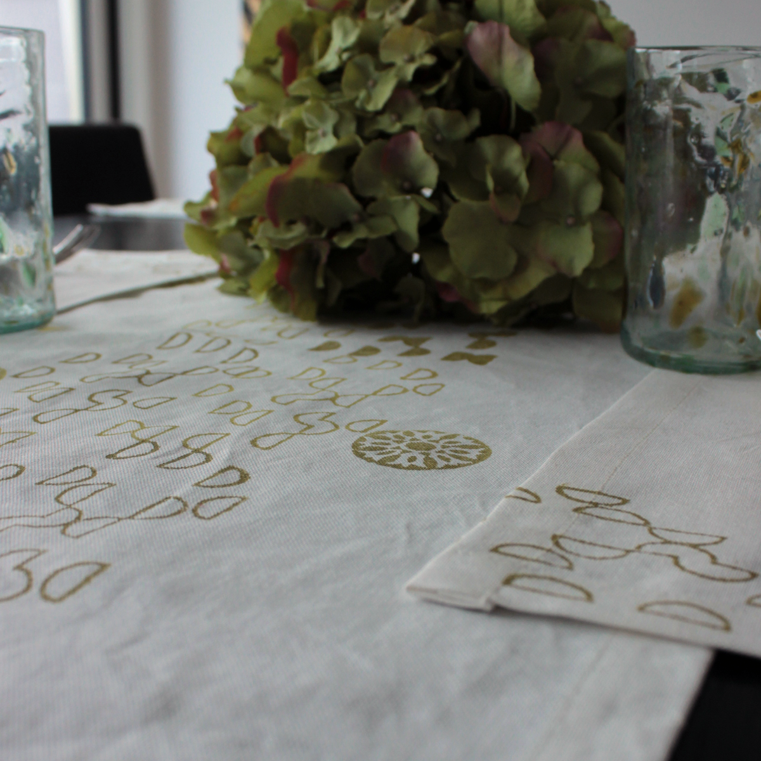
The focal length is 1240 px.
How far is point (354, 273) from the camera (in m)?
1.228
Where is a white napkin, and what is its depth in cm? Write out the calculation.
Location: (123, 274)
Opposite edges: (54, 283), (213, 262)
Size in the image = √((213 − 54)² + (283 − 262)²) = 160 px
Physical size ≈ 20.0 cm
Depth = focal length × physical size / size in the image = 1240 × 20.0 / 160 = 155.0 cm
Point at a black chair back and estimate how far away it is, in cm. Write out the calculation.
Location: (97, 167)
Opposite edges: (50, 167), (147, 166)
Size in the image = √((147 − 50)² + (167 − 166)²) = 97 px
Physical size ≈ 20.4 cm
Depth = focal length × physical size / size in the image = 1240 × 20.4 / 97 = 260.8 cm
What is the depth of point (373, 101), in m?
1.148
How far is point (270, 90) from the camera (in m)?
1.239
